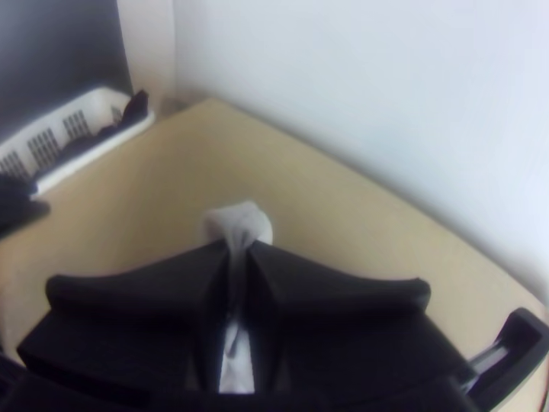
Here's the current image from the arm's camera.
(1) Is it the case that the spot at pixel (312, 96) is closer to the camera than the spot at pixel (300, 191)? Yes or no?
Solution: no
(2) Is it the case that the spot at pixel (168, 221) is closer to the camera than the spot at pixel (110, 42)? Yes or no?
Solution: yes
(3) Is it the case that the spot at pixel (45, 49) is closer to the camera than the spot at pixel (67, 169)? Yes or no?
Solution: no
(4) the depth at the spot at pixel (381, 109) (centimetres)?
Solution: 47.2
